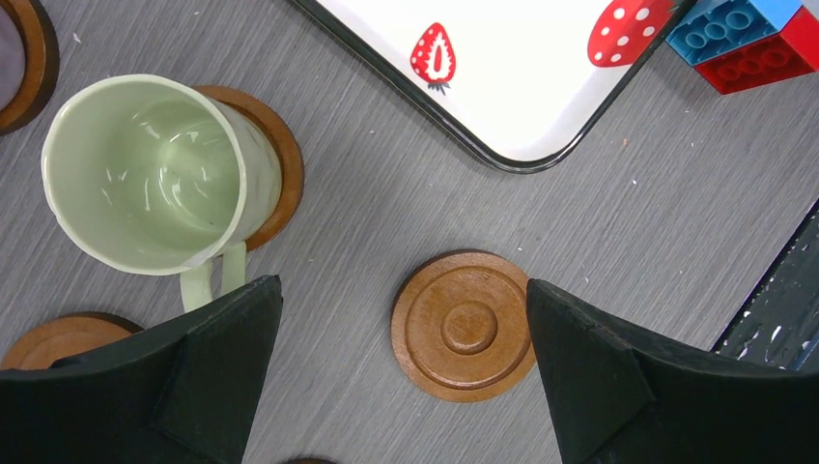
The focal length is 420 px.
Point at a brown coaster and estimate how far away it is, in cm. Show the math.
Position in the image: (462, 342)
Edge pixels: (454, 252), (467, 401)
Size in pixels = √((467 - 454)² + (401 - 252)²) = 150 px
Physical size ≈ 10.9 cm
Depth = focal length × physical size / size in pixels = 420 × 10.9 / 150 = 30.5 cm
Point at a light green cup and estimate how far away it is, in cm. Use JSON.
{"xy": [163, 169], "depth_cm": 26.2}
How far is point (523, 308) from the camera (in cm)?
29.3
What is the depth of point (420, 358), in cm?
29.1
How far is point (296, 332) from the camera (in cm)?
29.4
